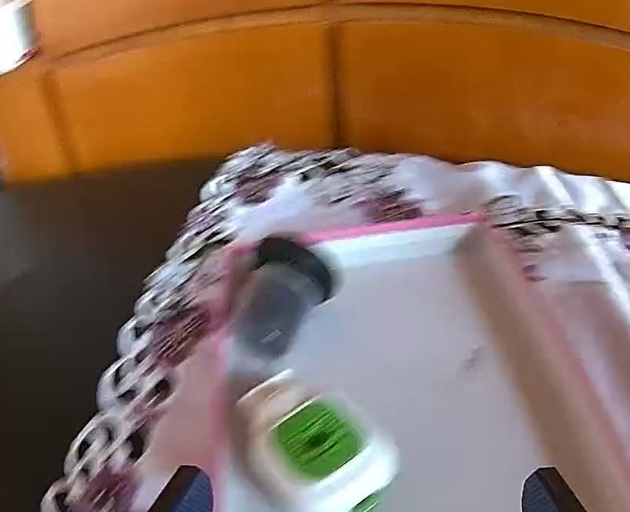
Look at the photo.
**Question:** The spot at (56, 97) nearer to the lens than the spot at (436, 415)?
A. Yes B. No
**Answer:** B

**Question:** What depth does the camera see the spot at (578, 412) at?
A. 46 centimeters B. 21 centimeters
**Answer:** B

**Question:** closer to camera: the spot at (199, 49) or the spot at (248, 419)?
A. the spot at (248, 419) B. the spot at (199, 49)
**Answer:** A

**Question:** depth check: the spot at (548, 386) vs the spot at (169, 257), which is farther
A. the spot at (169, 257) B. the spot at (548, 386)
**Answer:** A

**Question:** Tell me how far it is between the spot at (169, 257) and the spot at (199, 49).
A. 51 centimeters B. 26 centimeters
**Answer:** B

